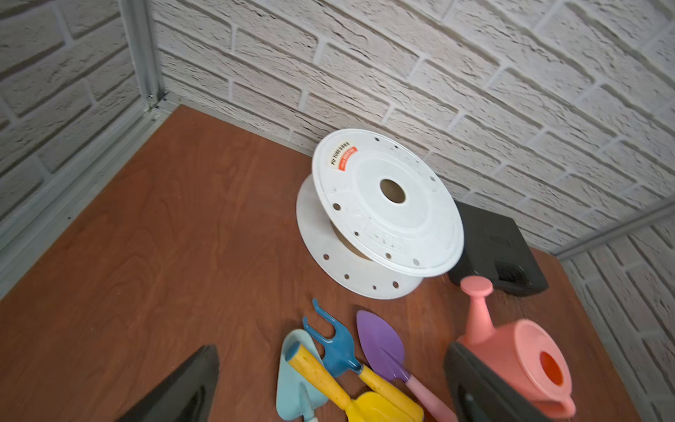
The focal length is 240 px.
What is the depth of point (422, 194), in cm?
44.9
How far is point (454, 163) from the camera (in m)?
0.550
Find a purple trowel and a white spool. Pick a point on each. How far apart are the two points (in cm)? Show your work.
Purple trowel: pixel (378, 337), depth ≈ 36.9 cm
White spool: pixel (376, 191), depth ≈ 40.5 cm
Gap in the image plane ≈ 21.7 cm
Depth gap = 40.5 - 36.9 = 3.6 cm
Straight-line distance = sqrt(gap in the image plane^2 + depth gap^2) = sqrt(21.7^2 + 3.6^2) = 22.0 cm
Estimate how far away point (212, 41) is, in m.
0.422
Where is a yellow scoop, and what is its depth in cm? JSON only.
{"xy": [371, 408], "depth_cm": 31.3}
